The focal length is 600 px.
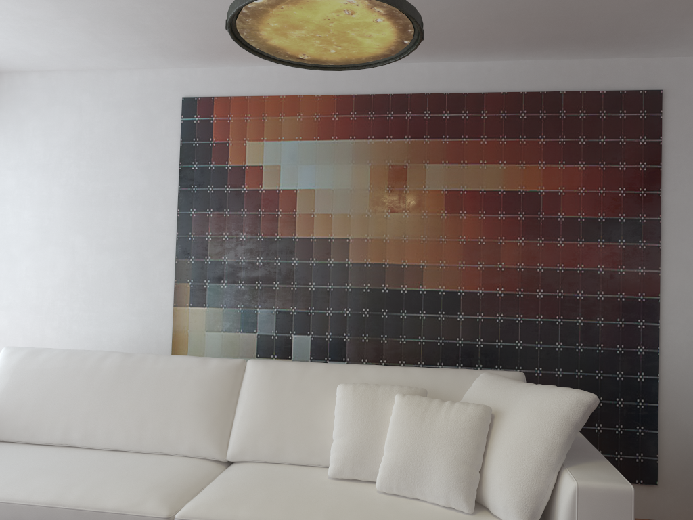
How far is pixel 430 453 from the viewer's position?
7.30 feet

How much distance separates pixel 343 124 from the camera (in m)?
3.53

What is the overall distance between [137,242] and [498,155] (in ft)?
7.32

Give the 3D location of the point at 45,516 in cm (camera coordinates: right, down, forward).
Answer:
(-109, 93, 218)

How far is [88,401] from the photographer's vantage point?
2.80 meters

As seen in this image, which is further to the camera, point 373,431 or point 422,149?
point 422,149

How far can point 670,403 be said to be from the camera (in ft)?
10.6

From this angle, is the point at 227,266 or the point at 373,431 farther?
the point at 227,266

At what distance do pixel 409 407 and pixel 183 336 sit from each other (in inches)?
69.4

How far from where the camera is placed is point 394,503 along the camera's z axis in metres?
2.20

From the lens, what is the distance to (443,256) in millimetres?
3417

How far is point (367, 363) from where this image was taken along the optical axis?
3.46 meters

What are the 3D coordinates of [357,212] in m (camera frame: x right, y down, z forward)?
(0.07, -0.27, 3.50)

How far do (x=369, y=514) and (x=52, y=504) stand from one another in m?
1.15

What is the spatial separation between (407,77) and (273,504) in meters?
2.44

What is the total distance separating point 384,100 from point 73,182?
2017mm

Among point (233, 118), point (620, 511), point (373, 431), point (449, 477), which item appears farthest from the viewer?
point (233, 118)

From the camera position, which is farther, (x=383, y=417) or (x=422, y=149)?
(x=422, y=149)

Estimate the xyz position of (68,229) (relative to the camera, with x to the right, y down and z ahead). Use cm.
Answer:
(-175, -19, 378)

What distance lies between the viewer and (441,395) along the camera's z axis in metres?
2.64

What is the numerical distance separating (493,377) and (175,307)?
199 cm

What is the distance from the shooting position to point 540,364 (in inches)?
131

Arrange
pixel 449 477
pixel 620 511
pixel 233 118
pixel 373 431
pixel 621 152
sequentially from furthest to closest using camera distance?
pixel 233 118 → pixel 621 152 → pixel 373 431 → pixel 449 477 → pixel 620 511
